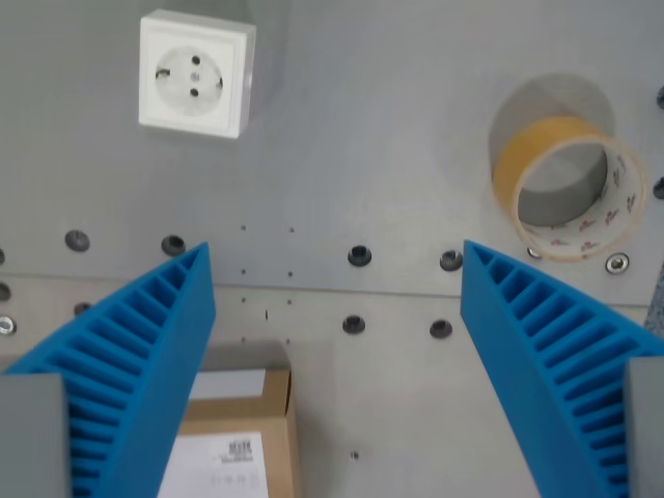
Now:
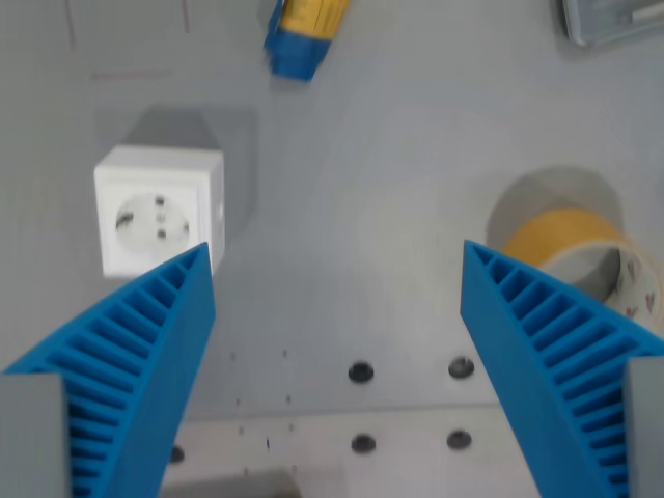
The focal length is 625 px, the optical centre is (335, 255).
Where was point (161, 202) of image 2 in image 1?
[197, 62]
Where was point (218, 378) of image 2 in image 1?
[228, 247]
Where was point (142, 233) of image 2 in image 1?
[177, 90]
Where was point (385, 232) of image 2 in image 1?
[397, 122]
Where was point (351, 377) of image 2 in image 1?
[349, 260]
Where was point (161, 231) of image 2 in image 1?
[194, 90]
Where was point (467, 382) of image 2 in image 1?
[455, 275]
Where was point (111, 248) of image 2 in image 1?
[149, 97]
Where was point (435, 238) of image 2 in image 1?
[442, 132]
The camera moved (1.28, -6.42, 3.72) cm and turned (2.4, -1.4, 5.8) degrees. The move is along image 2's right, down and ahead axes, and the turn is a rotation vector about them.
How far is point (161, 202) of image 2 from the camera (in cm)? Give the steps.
Same point in image 1: (197, 62)
Lens distortion: small
Corrected for the turn = (197, 62) rotated by (-2.4, 1.4, -5.8) degrees = (197, 105)
Parallax in y = 105 - 202 = -97 px
Pixels from centre = 105 - 255 = -150 px
Depth = (focal length × move down - pixels from centre × move ahead) / parallax = (625 × (-6.42) - (-150) × 3.72) / (-97) = (-4012.5 - (-558)) / (-97) = -3454.5 / (-97) = 35.6 cm
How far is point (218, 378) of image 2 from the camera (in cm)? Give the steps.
Same point in image 1: (228, 247)
Lens distortion: small
Corrected for the turn = (228, 247) rotated by (-2.4, 1.4, -5.8) degrees = (245, 283)
Parallax in y = 283 - 378 = -95 px
Pixels from centre = 283 - 255 = 28 px
Depth = (focal length × move down - pixels from centre × move ahead) / parallax = (625 × (-6.42) - 28 × 3.72) / (-95) = (-4012.5 - 104.16) / (-95) = -4116.66 / (-95) = 43.3 cm
